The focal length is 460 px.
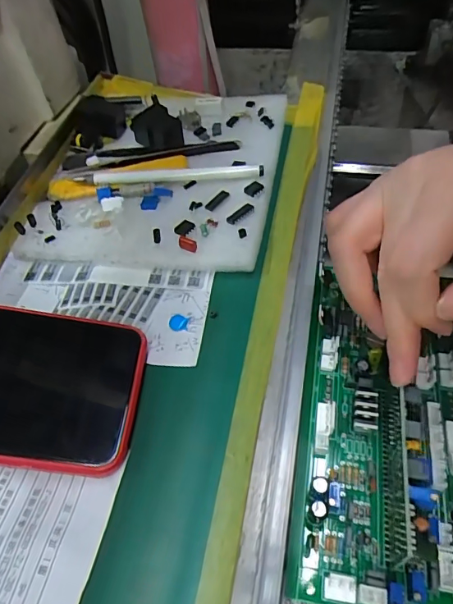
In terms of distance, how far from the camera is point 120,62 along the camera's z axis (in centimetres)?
70.5

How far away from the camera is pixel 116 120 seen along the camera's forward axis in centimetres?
36.3

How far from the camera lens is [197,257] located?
0.884ft

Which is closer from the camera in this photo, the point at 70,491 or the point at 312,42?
the point at 70,491

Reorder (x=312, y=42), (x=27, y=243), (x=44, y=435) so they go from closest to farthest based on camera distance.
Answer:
(x=44, y=435) → (x=27, y=243) → (x=312, y=42)

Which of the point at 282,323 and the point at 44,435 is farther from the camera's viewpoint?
the point at 282,323

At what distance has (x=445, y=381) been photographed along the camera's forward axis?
0.234 m

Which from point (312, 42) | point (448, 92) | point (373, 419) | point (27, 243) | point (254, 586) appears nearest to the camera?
point (254, 586)

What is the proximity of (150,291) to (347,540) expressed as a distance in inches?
6.45

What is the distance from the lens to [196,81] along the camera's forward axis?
47.9 cm

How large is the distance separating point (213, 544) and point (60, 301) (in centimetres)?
16.6

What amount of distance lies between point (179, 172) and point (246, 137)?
0.214 ft

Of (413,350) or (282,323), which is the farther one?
(282,323)

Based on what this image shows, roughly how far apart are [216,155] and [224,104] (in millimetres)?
62

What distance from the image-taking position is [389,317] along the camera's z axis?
192 millimetres

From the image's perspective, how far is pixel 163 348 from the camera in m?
0.249

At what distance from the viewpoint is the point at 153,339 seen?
9.93 inches

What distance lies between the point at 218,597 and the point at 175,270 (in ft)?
0.555

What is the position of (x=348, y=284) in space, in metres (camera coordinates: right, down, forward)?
(0.053, -0.008, 0.198)

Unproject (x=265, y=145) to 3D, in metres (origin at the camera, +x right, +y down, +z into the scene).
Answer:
(0.028, -0.113, 0.330)

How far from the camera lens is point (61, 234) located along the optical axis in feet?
0.971

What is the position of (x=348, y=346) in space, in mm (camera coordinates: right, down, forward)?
(67, 25, 251)

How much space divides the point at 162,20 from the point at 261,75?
9.01 inches
